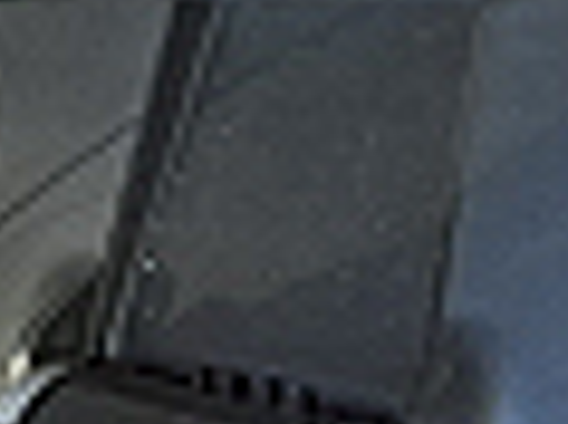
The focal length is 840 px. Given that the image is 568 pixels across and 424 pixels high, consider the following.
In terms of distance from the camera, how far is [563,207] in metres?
0.39

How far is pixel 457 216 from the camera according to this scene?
394mm

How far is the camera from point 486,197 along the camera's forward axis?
0.39 m

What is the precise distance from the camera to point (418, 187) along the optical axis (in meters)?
0.41

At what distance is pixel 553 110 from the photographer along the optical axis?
399 millimetres
